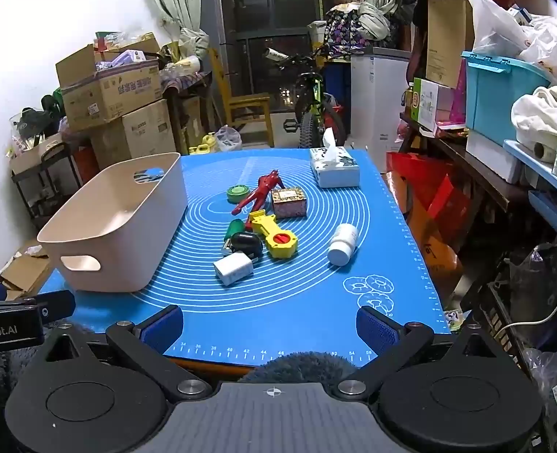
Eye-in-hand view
How do the point at (385, 191) and the point at (417, 174) compare, which is closer to the camera?
the point at (385, 191)
depth of the point at (260, 17)
Report lengths in centimetres.
252.0 cm
Estimate how far the point at (207, 272) lies from the point at (373, 53) in the physical scene. Report lengths in centimetres.
153.7 cm
